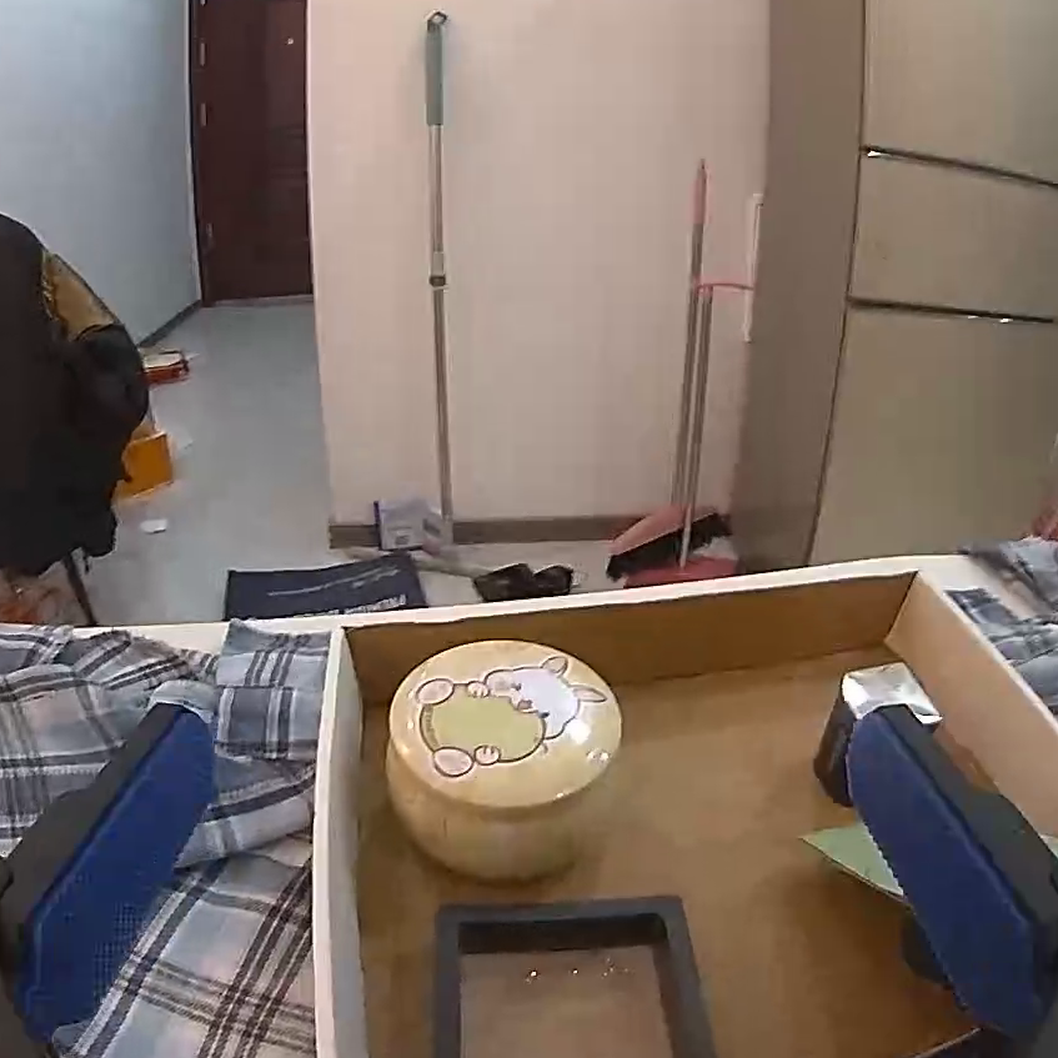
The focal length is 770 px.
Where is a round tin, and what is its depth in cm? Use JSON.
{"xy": [504, 757], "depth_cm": 20.5}
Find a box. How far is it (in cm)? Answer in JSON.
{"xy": [335, 894], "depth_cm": 17.5}
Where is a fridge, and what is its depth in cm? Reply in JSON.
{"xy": [972, 145], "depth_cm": 100.9}
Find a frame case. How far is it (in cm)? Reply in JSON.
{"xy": [572, 1013], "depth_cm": 17.5}
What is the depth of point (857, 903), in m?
0.203
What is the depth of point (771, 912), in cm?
20.4
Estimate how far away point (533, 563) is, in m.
1.726
